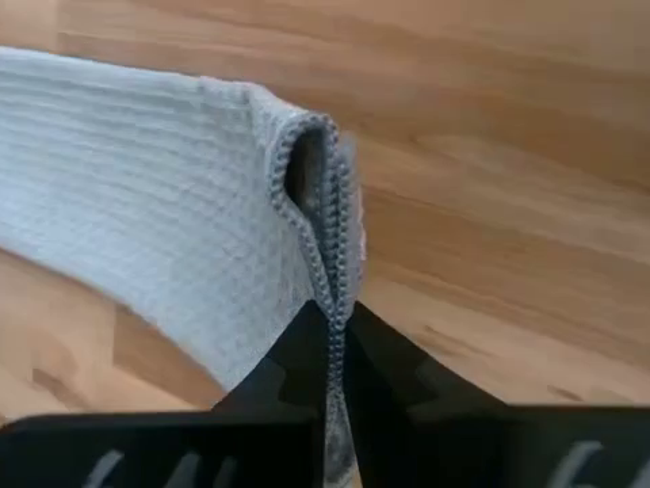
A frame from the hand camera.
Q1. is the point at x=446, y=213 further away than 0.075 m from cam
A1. Yes.

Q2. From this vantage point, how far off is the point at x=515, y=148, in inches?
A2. Approximately 5.5 in.

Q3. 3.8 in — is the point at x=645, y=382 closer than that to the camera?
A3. No.

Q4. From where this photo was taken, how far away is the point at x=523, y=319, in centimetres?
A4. Approximately 15.1 cm.

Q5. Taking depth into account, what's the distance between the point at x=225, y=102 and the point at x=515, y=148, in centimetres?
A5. Approximately 9.8 cm.

